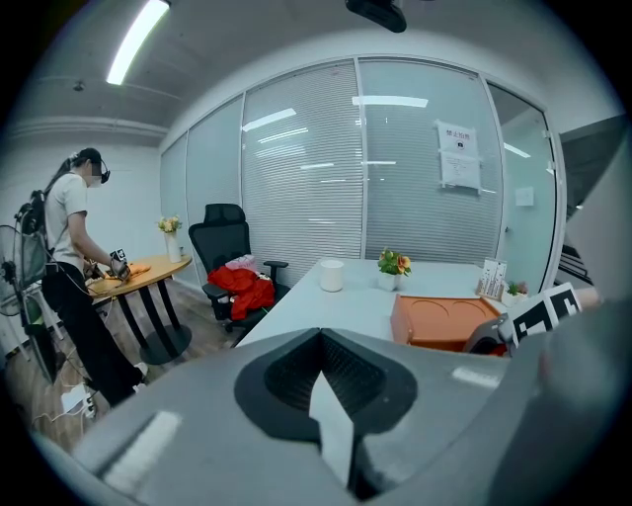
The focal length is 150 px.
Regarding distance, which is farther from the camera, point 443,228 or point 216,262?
point 216,262

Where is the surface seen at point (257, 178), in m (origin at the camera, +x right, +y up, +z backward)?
(-0.519, 0.657, -1.146)

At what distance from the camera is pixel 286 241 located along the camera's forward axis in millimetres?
1204

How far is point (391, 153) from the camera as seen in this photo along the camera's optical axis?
32.32 inches

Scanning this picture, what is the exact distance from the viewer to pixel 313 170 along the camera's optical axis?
1.00 m

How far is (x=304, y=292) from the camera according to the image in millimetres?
510

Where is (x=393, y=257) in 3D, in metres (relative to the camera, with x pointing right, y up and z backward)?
(0.246, -0.008, -0.456)

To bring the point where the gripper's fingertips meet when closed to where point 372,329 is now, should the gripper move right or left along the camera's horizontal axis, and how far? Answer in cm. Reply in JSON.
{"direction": "right", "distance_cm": 12.2}

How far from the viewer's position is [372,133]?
0.82m

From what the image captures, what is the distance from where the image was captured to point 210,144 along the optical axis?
3.974ft

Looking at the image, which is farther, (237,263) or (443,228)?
(237,263)

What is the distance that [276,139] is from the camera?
1.01 m

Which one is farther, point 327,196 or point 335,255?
point 335,255

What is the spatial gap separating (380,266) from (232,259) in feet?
3.59

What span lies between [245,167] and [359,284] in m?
1.35

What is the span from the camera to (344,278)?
0.61m

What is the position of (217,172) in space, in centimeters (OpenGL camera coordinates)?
(-103.5, 85.5, -126.0)

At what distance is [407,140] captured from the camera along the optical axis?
761 millimetres

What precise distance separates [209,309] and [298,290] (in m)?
1.65

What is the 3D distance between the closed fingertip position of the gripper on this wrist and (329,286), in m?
0.40

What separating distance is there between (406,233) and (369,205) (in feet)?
1.05

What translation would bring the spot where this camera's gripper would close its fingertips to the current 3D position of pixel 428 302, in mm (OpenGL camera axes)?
(246, -58, -180)

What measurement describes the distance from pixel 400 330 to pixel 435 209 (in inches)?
38.06

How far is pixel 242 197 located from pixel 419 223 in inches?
57.31

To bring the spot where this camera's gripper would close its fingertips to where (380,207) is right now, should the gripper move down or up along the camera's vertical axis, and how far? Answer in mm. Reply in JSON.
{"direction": "up", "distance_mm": 377}
